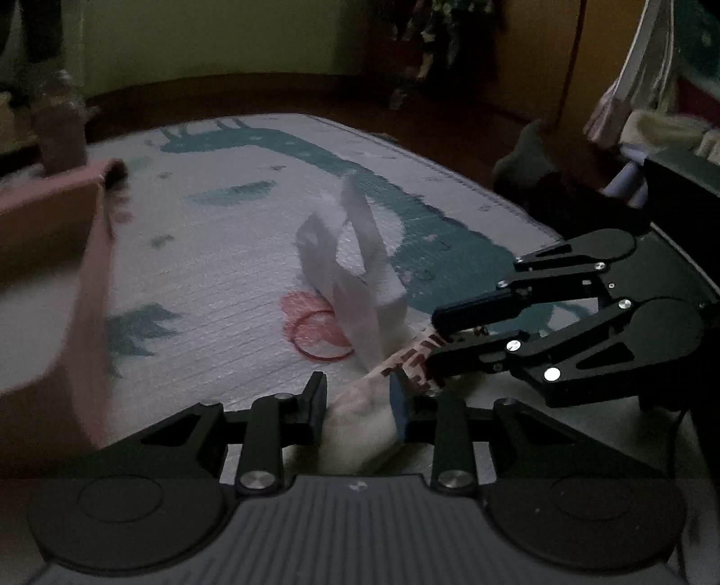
Which object has the greater depth, point (x=126, y=320) or point (x=156, y=220)? Tell me briefly.
That's point (x=156, y=220).
Work out which of point (x=132, y=76) and point (x=641, y=286) is closer to the camera. Tell me briefly.
Point (x=641, y=286), by the look of it.
Let me check the distance from point (x=156, y=220) to point (x=641, y=286). Tell me briefly.
About 401 millimetres apart.
Range to point (x=164, y=285)? Tell me briefly.
Roughly 227 millimetres from the viewpoint.
